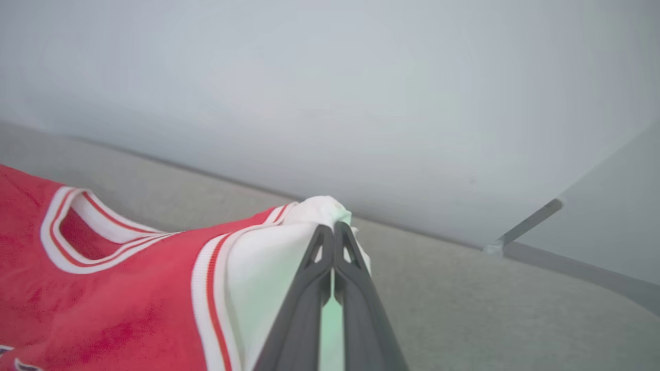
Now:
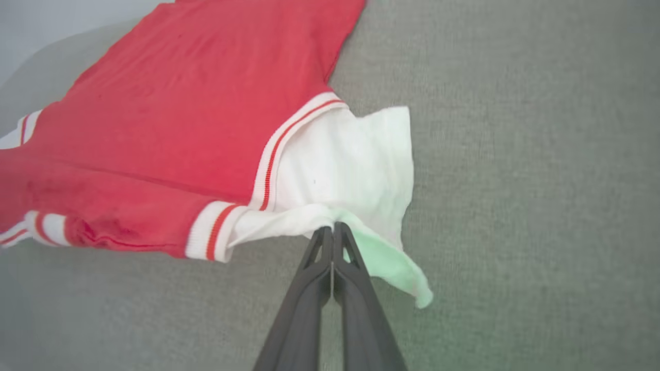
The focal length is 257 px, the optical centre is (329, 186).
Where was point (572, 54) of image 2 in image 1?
out of view
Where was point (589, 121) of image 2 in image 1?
out of view
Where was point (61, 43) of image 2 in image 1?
out of view
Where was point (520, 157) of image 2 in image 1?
out of view
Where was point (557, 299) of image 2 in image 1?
out of view
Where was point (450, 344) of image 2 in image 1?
out of view
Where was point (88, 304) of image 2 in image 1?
out of view
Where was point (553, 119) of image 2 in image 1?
out of view
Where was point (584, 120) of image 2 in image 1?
out of view
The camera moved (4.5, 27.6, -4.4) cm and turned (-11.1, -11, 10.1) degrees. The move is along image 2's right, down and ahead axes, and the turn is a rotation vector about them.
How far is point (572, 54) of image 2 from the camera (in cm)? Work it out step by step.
Same point in image 1: out of view, so can't triangulate
Depth ≈ 19.4 cm
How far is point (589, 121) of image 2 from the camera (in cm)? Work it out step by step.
Same point in image 1: out of view, so can't triangulate
Depth ≈ 16.8 cm
